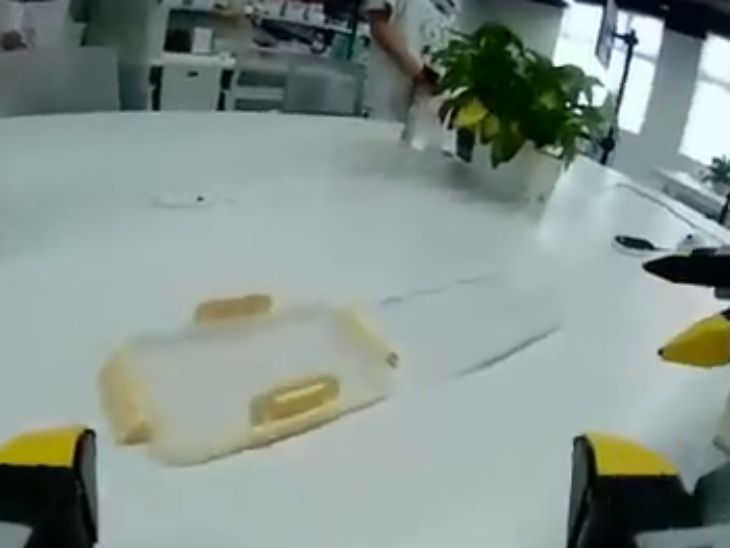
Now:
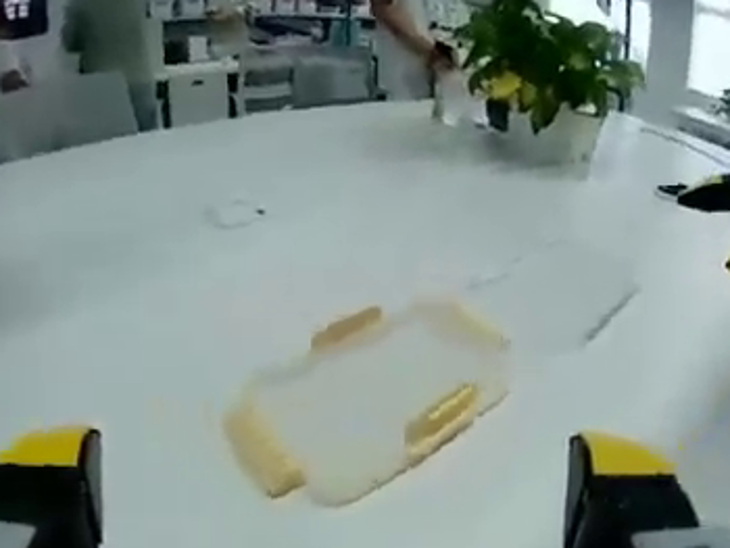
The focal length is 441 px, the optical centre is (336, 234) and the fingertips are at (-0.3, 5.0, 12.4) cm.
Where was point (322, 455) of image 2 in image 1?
[174, 418]
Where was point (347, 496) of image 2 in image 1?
[186, 459]
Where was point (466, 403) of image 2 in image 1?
[322, 397]
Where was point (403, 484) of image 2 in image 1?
[249, 460]
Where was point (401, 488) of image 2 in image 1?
[247, 463]
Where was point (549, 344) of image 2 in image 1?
[440, 365]
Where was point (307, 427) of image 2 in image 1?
[168, 391]
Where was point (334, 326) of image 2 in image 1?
[216, 303]
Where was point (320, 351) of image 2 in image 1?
[200, 324]
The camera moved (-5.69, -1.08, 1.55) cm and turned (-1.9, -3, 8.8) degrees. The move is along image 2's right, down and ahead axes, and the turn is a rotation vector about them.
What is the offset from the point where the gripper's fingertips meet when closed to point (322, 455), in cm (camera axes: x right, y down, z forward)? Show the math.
Same point in image 1: (174, 418)
Lens distortion: too large to triangulate
Estimated depth ~ 23.3 cm
Right of the camera ~ -0.8 cm
Down from the camera ~ 12.8 cm
Offset = (right, down, depth) - fingertips = (-0.8, 12.8, 23.3) - (-0.3, 5.0, 12.4) = (-0.5, 7.8, 10.9) cm
Would the fingertips close on that exact spot? no
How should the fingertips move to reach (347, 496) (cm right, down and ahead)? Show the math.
Same point in image 1: (186, 459)
Lens distortion: too large to triangulate
Estimated depth ~ 20.7 cm
Right of the camera ~ 0.6 cm
Down from the camera ~ 14.1 cm
Offset = (right, down, depth) - fingertips = (0.6, 14.1, 20.7) - (-0.3, 5.0, 12.4) = (0.9, 9.1, 8.3) cm
Would the fingertips close on that exact spot? no
